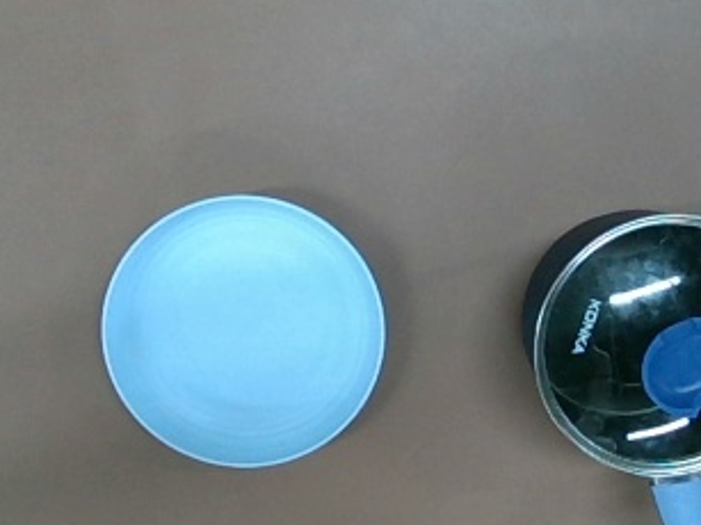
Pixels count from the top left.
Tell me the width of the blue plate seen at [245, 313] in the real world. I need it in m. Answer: Around 0.200 m.
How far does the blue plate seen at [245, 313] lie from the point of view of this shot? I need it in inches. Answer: Around 25.4 in.
